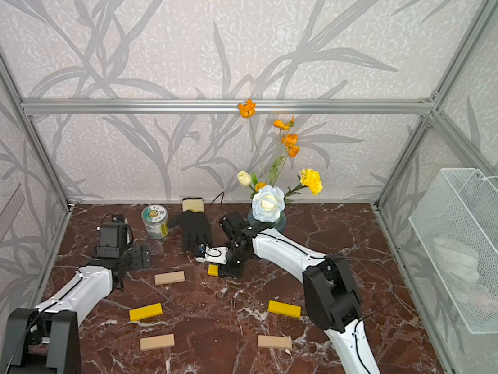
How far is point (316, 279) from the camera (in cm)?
61.2
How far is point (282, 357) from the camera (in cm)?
87.8
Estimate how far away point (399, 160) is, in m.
1.12
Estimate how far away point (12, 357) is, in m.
0.46
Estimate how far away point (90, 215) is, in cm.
120.0
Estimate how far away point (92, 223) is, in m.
1.18
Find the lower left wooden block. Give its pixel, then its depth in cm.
(165, 340), 89.2 cm
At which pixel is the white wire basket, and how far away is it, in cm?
(478, 254), 78.5 cm
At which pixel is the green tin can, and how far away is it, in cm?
(155, 217), 108.5 cm
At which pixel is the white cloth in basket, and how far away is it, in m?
(460, 264), 0.774 m
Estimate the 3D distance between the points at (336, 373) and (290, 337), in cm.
14.1
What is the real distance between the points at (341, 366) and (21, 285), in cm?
90.9
